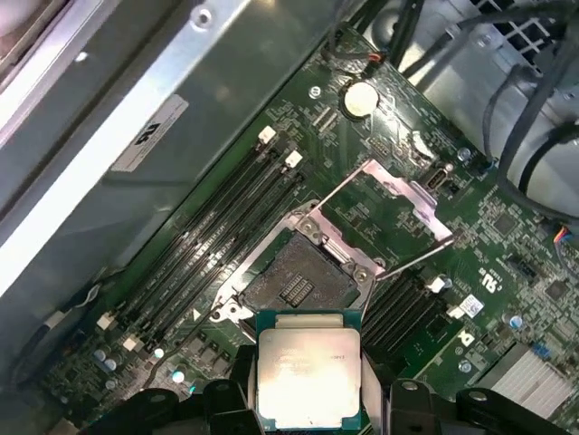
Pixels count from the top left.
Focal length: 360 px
Input: The cpu at (308, 375) or the socket at (294, 276), farther from camera?
A: the cpu B: the socket
Output: B
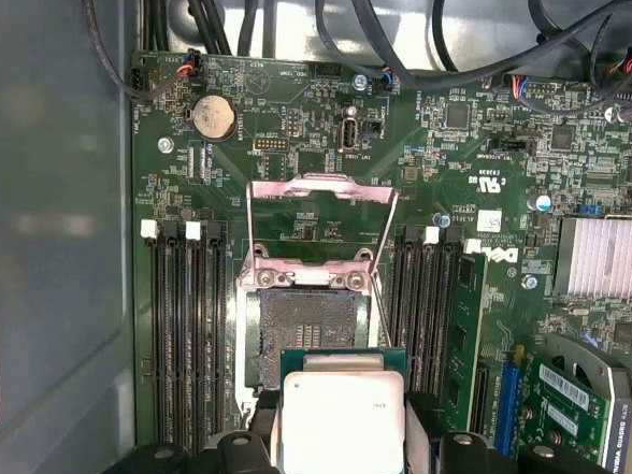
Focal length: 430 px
Input: Point (603, 204) or the cpu at (345, 430), farther from camera?
A: point (603, 204) B: the cpu at (345, 430)
Output: A
